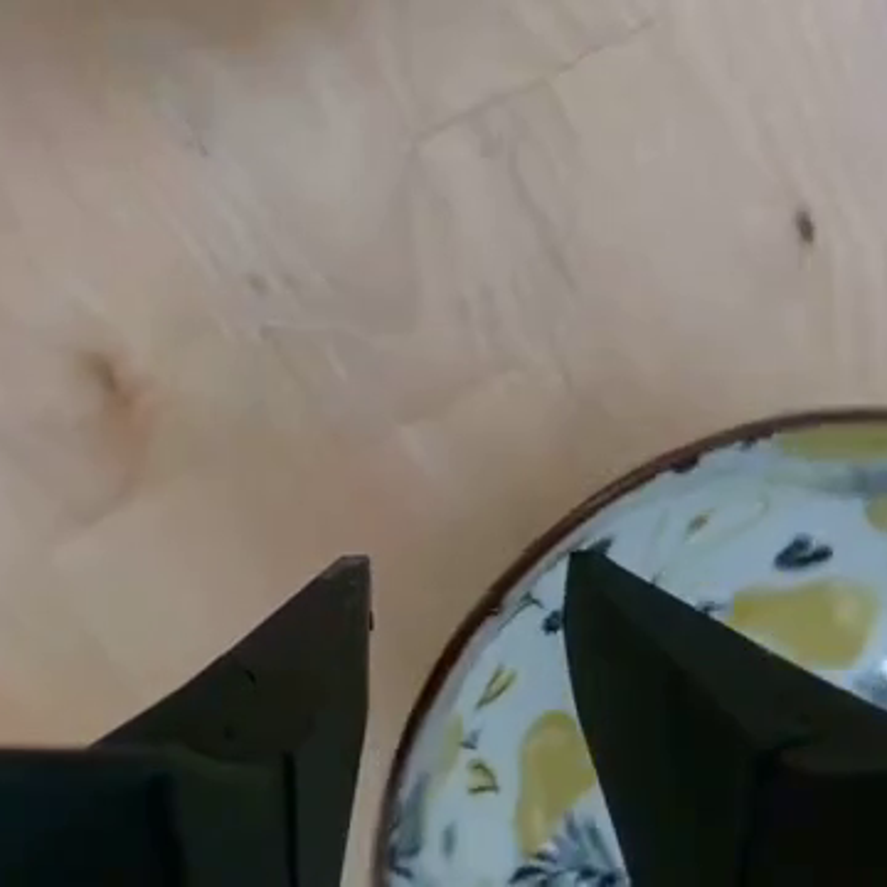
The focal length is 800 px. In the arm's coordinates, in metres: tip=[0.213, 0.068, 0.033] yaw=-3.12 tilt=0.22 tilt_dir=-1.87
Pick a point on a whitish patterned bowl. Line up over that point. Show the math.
Whitish patterned bowl: at (824, 644)
Going straight down, the gripper lands at: (422, 506)
Gap right in the picture ~ 0.073 m
Gap up in the picture ~ -0.024 m
Picture right, in the arm's axes = (cos(yaw), sin(yaw)) = (cos(-3.12), sin(-3.12)) = (-1.000, -0.022)
Picture up, in the arm's axes = (-sin(yaw), cos(yaw)) = (0.022, -1.000)
Move = gap right * picture right + gap up * picture up = 0.073 * (-1.000, -0.022) + (-0.024) * (0.022, -1.000) = (-0.074, 0.022) m
Target = tip + move = (0.213, 0.068) + (-0.074, 0.022) = (0.139, 0.090) m
Length of the move = sqrt((-0.074)**2 + 0.022**2) = 0.077 m
Lined up to begin with (within 0.02 m)? 0.077 >= 0.02, so no
